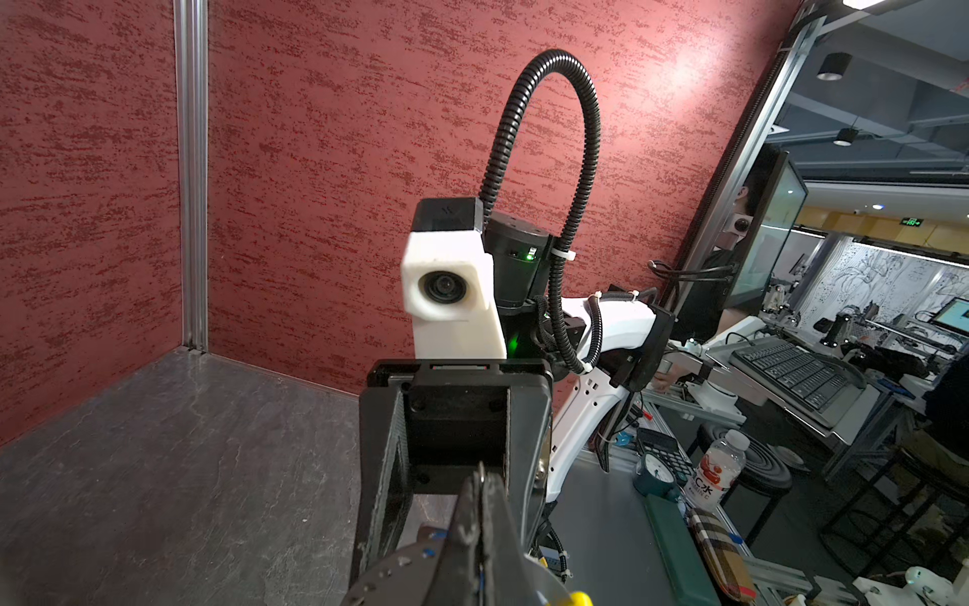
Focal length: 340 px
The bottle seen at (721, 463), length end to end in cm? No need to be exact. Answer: 18 cm
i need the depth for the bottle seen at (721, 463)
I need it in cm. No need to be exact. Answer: 72 cm
